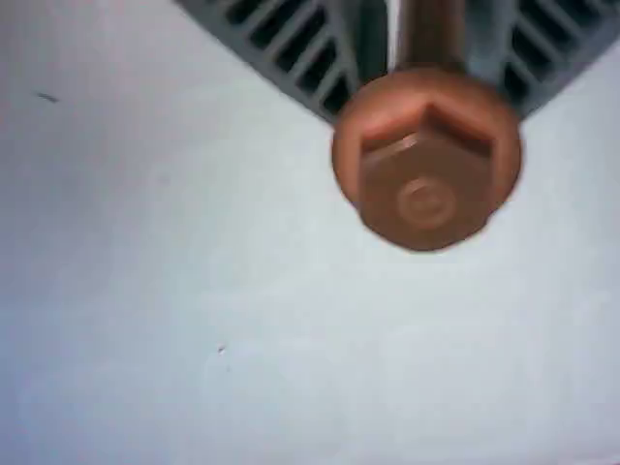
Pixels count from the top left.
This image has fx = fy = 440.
| depth to point x=69, y=355 | 29.2 centimeters. |
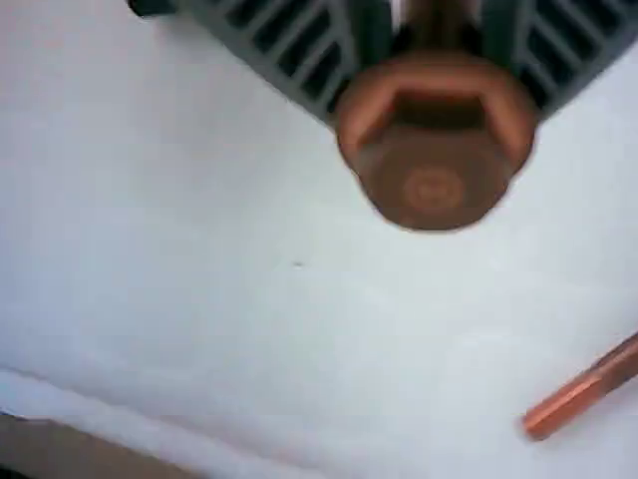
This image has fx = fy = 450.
| depth to point x=136, y=420 | 26.8 centimeters. |
